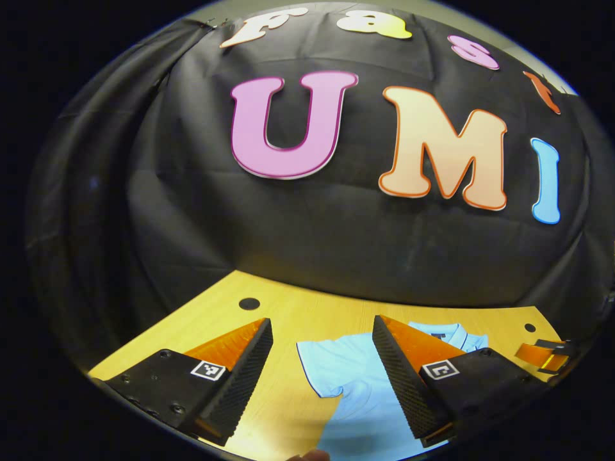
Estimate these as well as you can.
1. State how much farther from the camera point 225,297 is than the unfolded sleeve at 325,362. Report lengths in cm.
17.7
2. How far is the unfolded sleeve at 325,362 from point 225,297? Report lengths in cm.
30.9
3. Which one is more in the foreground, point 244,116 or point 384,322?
point 384,322
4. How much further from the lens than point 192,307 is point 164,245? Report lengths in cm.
14.0
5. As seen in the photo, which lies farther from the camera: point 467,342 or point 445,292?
point 445,292
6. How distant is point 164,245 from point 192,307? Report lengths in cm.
28.2
